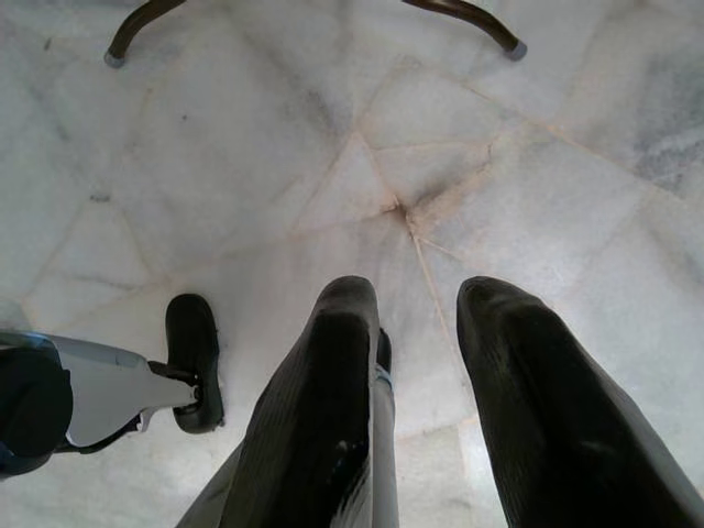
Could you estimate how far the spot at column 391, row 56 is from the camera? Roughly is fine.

It's 69 cm away.

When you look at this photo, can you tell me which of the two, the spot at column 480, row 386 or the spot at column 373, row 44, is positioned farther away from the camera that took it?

The spot at column 373, row 44, I'd say.

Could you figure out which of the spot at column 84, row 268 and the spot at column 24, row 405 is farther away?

The spot at column 84, row 268 is more distant.

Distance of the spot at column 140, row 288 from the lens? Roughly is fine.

About 68 cm.

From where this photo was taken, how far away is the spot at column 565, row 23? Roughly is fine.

Its depth is about 69 cm.

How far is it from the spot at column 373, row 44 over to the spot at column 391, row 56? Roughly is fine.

It's about 3 cm.

